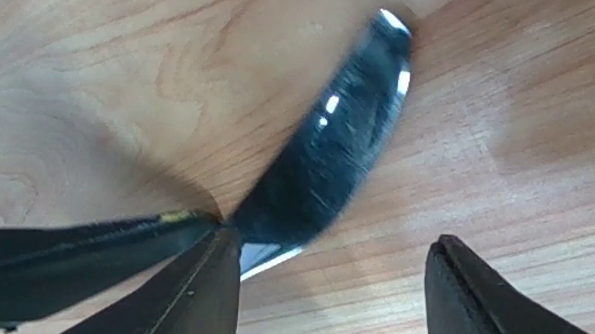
Which is farther out, the spot at (274, 280) or the knife blade at (340, 137)? Reply in plain English. -> The spot at (274, 280), it's more distant.
Which has the larger distance to the camera, the spot at (12, 239) or the spot at (564, 216)? Reply in plain English. -> The spot at (12, 239).
Which is nearer in depth, the spot at (238, 140) or the spot at (369, 31)? Reply in plain English. -> I'd say the spot at (369, 31).
